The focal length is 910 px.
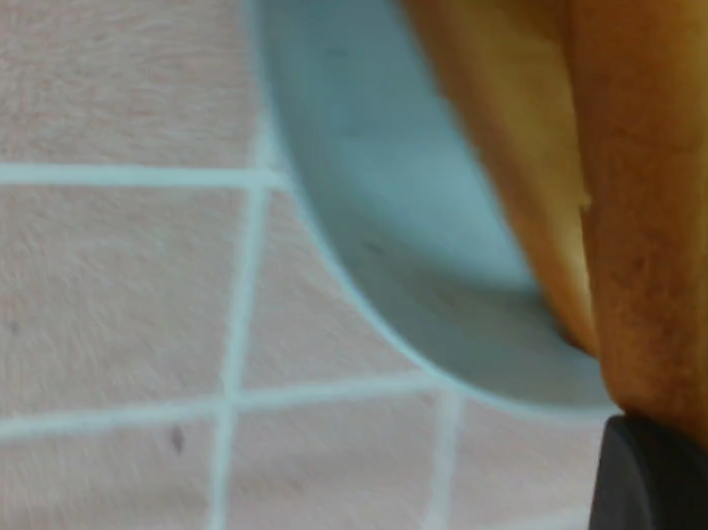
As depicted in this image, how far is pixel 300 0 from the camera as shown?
133 mm

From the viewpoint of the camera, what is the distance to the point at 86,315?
0.461 ft

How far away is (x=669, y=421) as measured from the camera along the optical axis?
10.7 cm

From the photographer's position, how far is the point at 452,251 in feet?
0.54

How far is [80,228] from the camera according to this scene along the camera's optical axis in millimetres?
135

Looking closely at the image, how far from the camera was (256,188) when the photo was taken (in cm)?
14.7

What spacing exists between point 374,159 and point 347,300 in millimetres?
28

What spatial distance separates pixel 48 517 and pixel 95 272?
4.3 cm

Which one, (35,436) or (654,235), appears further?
(35,436)

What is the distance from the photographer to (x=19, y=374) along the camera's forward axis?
0.14 metres

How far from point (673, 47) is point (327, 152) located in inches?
2.16

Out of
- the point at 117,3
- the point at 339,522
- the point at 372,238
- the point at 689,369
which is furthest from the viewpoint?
the point at 339,522

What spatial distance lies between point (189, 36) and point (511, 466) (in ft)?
0.40

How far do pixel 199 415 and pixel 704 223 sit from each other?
0.293 ft

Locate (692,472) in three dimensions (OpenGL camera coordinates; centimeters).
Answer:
(3.6, -2.2, -9.8)

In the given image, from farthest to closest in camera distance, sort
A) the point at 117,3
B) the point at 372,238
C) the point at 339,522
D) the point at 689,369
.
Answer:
the point at 339,522, the point at 372,238, the point at 117,3, the point at 689,369

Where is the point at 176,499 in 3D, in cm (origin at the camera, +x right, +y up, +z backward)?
(-3.1, -4.2, -16.1)

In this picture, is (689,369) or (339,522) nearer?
(689,369)

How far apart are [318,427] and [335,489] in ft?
0.05

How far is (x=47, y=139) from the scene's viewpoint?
5.04 inches

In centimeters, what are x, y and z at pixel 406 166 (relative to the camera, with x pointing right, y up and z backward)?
(0.9, 1.7, -15.5)

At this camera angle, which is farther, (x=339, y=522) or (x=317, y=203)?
(x=339, y=522)

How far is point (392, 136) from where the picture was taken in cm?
15.1
